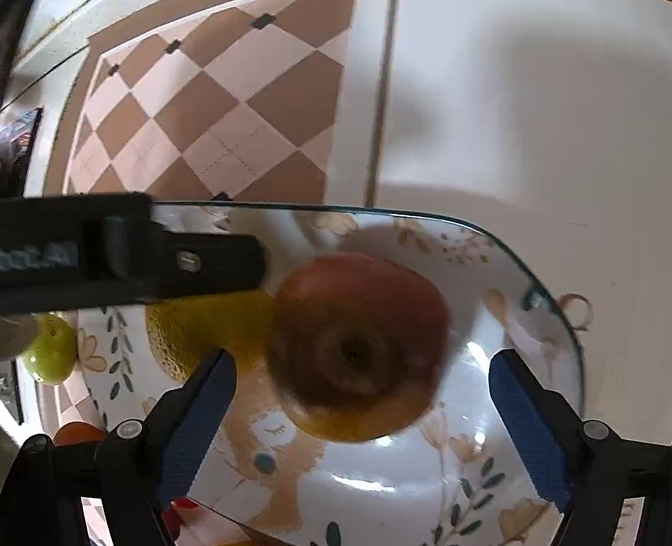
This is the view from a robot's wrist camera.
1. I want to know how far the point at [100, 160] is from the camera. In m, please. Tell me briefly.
From where the picture was taken, the point at [100, 160] is about 0.243 metres away.
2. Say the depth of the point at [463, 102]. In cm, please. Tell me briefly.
Relative to the camera, the point at [463, 102] sits at a depth of 14.7 centimetres.
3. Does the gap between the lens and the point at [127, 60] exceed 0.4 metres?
No
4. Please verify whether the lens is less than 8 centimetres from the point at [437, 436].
No
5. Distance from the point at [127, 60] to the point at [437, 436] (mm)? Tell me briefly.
From the point at [437, 436] to the point at [127, 60] it is 351 millimetres.
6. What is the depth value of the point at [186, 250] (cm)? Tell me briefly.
Looking through the camera, the point at [186, 250] is about 9.7 centimetres away.
